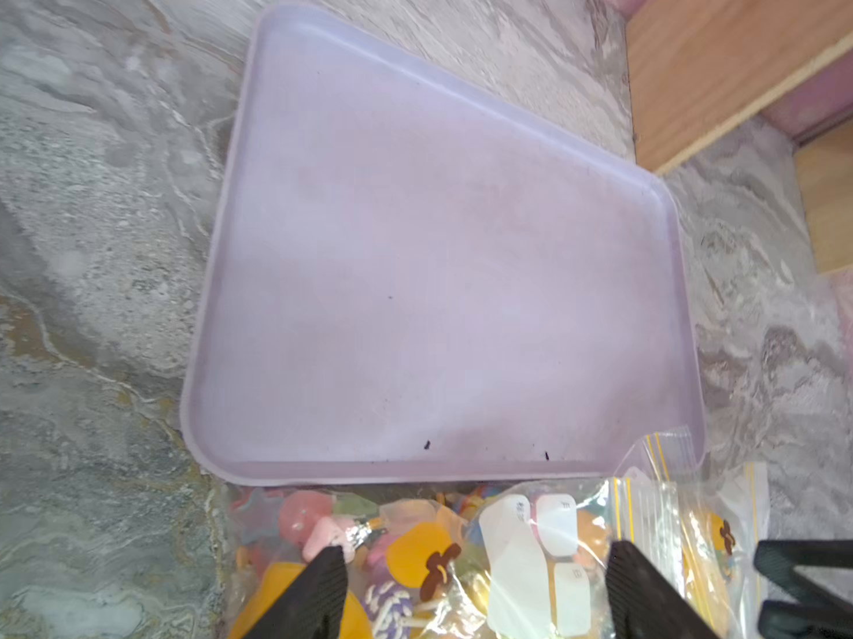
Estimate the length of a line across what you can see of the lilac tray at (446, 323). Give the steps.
Real span ≈ 27.1 cm
Edge pixels: (433, 67), (443, 479)
Apparent span = √((443 - 433)² + (479 - 67)²) = 412 px
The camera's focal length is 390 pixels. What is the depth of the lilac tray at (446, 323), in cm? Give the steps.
Depth = focal length · real span / apparent span = 390 · 27.1 / 412 = 25.7 cm
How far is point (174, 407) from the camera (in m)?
0.180
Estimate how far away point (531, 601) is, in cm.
16.8
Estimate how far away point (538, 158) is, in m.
0.328
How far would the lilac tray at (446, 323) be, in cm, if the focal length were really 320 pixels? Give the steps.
Depth = focal length · real span / apparent span = 320 · 27.1 / 412 = 21.0 cm
